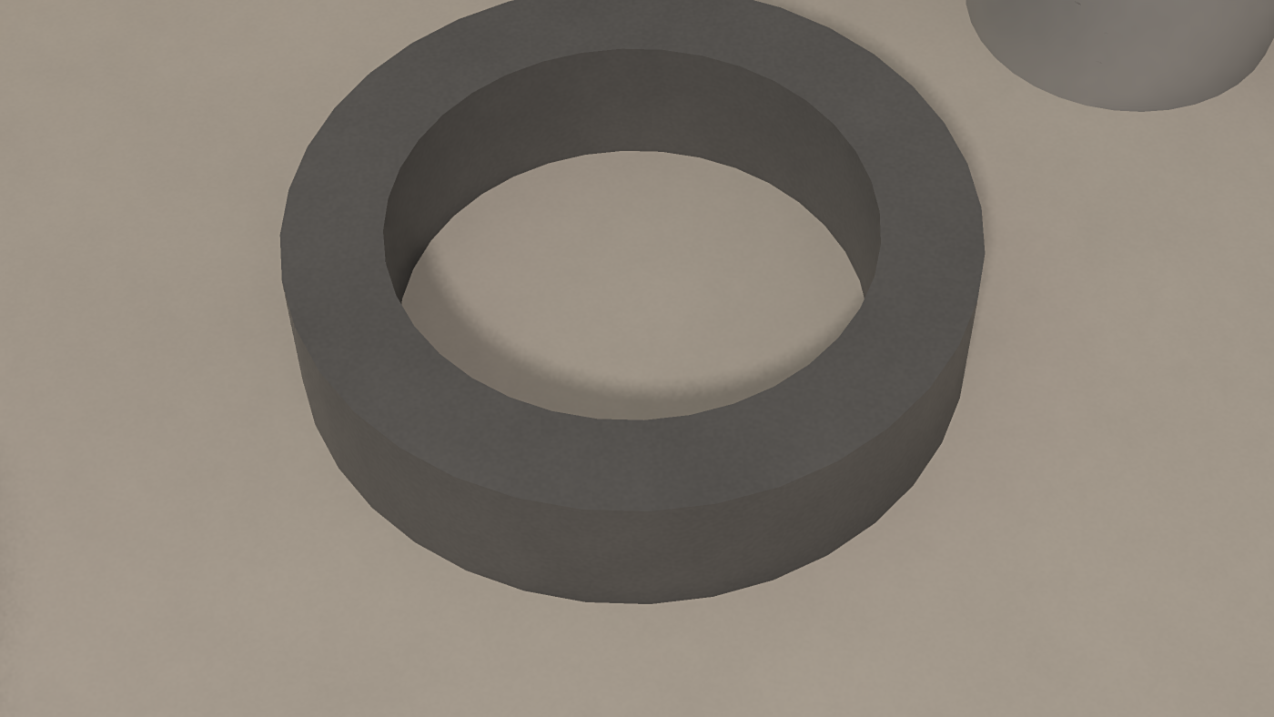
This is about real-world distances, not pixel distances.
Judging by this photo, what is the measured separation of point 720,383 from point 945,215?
4.4cm

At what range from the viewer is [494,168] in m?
0.365

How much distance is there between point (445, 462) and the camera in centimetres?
30.3

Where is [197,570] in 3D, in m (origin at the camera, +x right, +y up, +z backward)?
(-0.065, -0.031, -0.320)

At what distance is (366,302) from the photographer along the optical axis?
12.63 inches

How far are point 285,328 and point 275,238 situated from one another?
20mm

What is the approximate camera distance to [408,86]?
349 mm

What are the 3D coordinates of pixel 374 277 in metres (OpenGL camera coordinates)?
(-0.039, 0.012, -0.324)

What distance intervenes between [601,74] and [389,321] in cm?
6.5

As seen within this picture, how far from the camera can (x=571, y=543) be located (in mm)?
305

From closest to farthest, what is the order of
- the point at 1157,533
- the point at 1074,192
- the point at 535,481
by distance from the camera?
the point at 535,481 → the point at 1157,533 → the point at 1074,192

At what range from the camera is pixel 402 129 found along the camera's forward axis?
343mm

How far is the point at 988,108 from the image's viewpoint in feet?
1.242

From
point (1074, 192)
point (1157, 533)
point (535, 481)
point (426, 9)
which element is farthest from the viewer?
point (426, 9)

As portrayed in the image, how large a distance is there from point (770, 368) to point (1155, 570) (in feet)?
0.220

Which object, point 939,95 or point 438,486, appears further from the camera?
point 939,95

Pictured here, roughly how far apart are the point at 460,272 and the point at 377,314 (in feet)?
0.127

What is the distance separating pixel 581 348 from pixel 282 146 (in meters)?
0.069

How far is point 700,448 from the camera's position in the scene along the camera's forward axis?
30.4cm

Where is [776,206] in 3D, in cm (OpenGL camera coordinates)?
(2.4, 2.6, -36.5)

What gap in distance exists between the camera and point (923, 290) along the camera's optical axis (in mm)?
322
